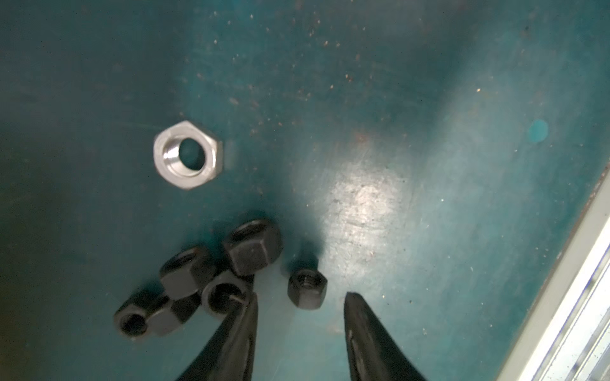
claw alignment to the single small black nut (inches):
right by 0.1, then up by 0.1
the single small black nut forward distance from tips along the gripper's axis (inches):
0.2
